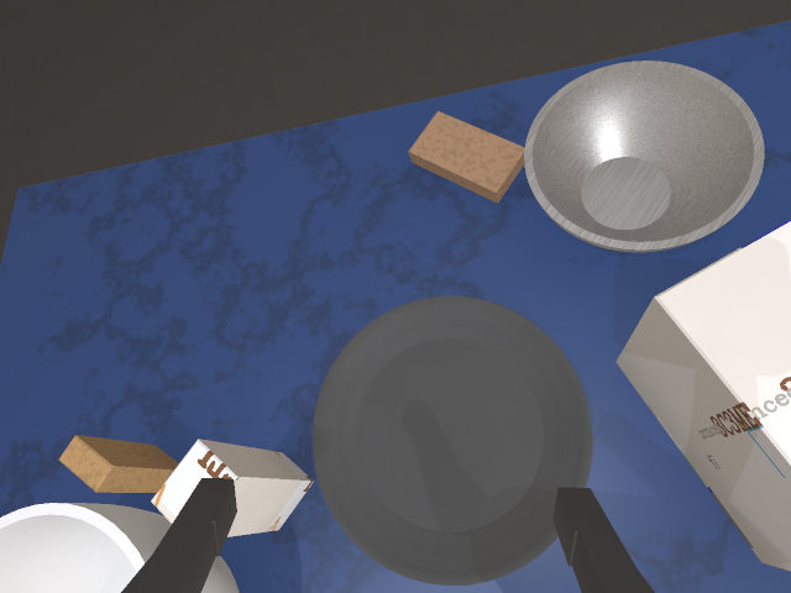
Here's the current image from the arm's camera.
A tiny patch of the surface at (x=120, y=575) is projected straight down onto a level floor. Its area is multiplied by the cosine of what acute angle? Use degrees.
1°.
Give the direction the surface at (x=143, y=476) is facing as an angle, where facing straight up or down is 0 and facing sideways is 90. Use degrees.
90°.
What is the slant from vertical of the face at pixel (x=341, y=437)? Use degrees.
68°.
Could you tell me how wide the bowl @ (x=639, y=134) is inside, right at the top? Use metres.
0.095 meters.
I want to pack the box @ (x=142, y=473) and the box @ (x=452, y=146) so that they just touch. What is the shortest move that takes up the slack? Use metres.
0.218 meters.
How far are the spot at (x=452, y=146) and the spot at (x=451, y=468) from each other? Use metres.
0.177 meters.
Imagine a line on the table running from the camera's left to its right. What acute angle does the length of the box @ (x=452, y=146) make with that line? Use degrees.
36°.
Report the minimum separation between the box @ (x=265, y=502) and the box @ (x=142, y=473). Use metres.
0.040 meters.
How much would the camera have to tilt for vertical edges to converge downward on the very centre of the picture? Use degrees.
25°.
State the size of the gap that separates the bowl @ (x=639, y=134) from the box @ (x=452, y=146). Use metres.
0.017 meters.
